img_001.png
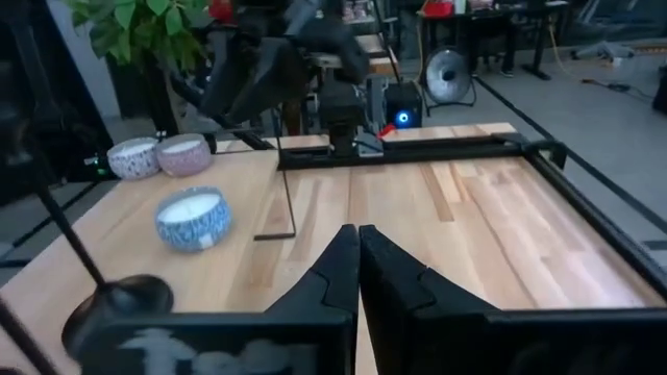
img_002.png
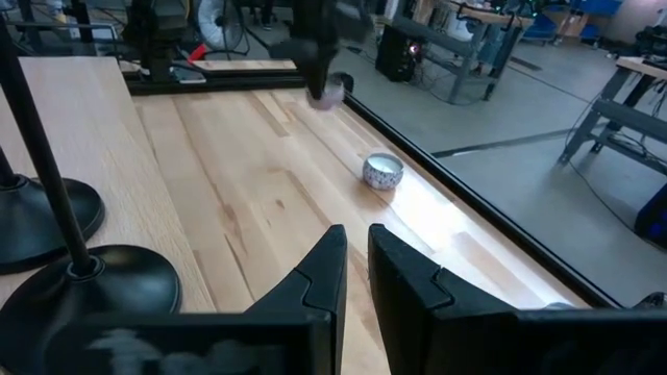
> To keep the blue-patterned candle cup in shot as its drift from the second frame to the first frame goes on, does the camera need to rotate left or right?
Left.
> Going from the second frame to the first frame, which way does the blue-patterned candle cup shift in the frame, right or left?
Left.
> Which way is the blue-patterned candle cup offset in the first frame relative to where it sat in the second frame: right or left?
Left.
